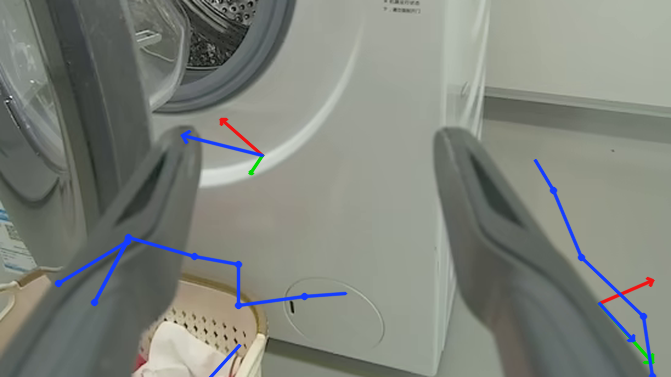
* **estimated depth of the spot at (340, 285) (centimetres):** 63
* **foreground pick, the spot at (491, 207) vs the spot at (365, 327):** spot at (491, 207)
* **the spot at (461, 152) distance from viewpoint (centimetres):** 11
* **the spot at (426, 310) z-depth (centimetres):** 62
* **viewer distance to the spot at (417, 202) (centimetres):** 55
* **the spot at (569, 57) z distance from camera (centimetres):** 104
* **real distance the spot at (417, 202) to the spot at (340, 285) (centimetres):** 14
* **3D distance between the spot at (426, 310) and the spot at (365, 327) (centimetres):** 7
